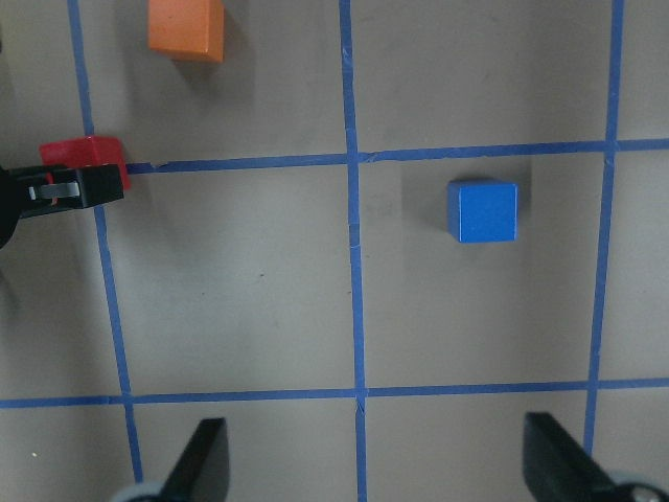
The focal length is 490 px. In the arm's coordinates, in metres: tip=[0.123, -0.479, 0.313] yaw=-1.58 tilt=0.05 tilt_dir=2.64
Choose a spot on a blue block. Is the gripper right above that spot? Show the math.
Blue block: pixel (482, 204)
Going straight down, the gripper lands at: (358, 264)
Error right in the picture ~ 0.104 m
Error up in the picture ~ 0.059 m
Picture right, in the arm's axes = (cos(yaw), sin(yaw)) = (cos(-1.58), sin(-1.58)) = (-0.009, -1.000)
Picture up, in the arm's axes = (-sin(yaw), cos(yaw)) = (1.000, -0.009)
Move = error right * picture right + error up * picture up = 0.104 * (-0.009, -1.000) + 0.059 * (1.000, -0.009) = (0.058, -0.105) m
Goal = tip + move = (0.123, -0.479) + (0.058, -0.105) = (0.181, -0.584) m
Distance to move = sqrt(0.058**2 + (-0.105)**2) = 0.120 m
Lined up (within 0.02 m)? 0.120 >= 0.02, so no
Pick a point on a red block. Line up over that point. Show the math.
Red block: pixel (91, 151)
Going straight down, the gripper lands at: (358, 264)
Error right in the picture ~ -0.224 m
Error up in the picture ~ 0.111 m
Picture right, in the arm's axes = (cos(yaw), sin(yaw)) = (cos(-1.58), sin(-1.58)) = (-0.009, -1.000)
Picture up, in the arm's axes = (-sin(yaw), cos(yaw)) = (1.000, -0.009)
Move = error right * picture right + error up * picture up = -0.224 * (-0.009, -1.000) + 0.111 * (1.000, -0.009) = (0.113, 0.223) m
Goal = tip + move = (0.123, -0.479) + (0.113, 0.223) = (0.236, -0.256) m
Distance to move = sqrt(0.113**2 + 0.223**2) = 0.250 m
Lined up before the move (within 0.02 m)? 0.250 >= 0.02, so no
